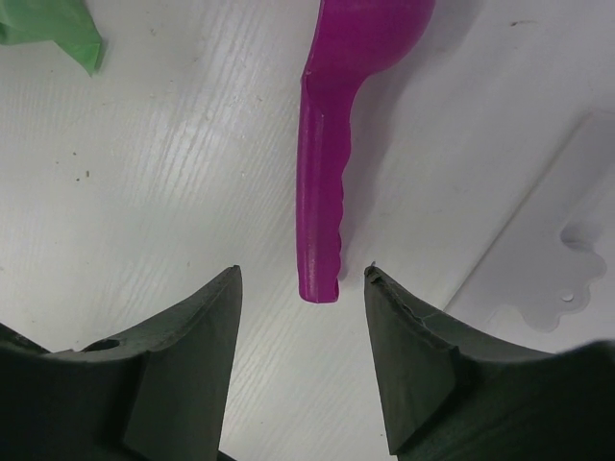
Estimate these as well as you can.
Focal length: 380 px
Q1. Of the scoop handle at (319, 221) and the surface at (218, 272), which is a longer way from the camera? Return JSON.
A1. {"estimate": "surface at (218, 272)"}

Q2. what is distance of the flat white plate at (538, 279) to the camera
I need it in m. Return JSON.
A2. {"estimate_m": 0.180}

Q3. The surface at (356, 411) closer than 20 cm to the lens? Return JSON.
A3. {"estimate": false}

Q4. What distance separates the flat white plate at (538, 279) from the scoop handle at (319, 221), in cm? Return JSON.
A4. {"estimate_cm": 11.0}

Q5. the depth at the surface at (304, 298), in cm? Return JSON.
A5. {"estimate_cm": 20.0}

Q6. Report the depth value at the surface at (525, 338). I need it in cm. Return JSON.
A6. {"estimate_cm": 20.4}

